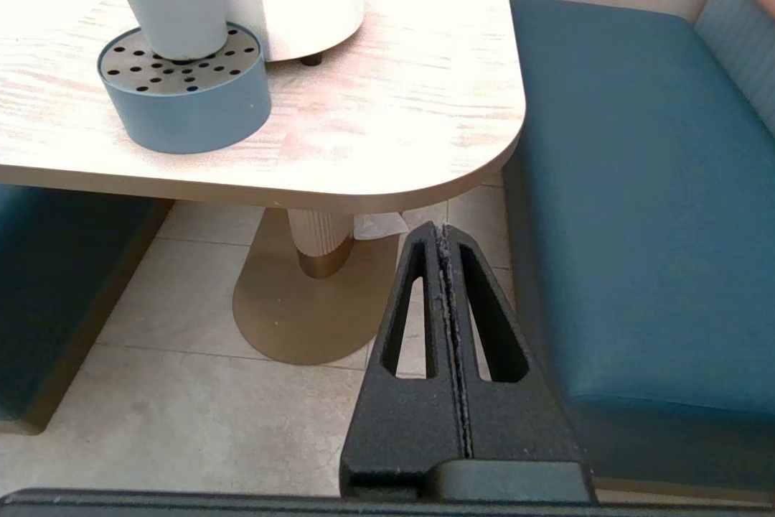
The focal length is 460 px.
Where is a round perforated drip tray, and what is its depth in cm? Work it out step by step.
Pixel: (137, 70)
Edge pixels: (99, 66), (259, 57)
Size in pixels = √((259 - 99)² + (66 - 57)²) = 160 px
Actual size ≈ 11.8 cm
Distance from the camera = focal length · actual size / size in pixels = 460 · 11.8 / 160 = 33.9 cm
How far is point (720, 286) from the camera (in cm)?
64.8
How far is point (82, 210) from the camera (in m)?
0.905
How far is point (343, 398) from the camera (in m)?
0.966
